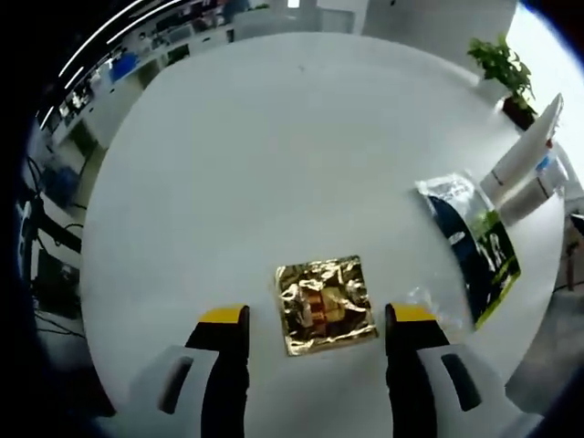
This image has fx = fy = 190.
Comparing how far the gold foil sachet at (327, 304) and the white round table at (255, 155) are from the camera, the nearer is the gold foil sachet.
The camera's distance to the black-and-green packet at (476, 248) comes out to 14.0 cm.
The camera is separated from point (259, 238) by 14.3 cm.
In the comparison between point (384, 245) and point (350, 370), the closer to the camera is point (350, 370).
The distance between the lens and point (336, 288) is 13.0 cm.
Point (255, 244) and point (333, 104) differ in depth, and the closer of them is point (255, 244).
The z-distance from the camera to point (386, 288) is 13.0 cm.
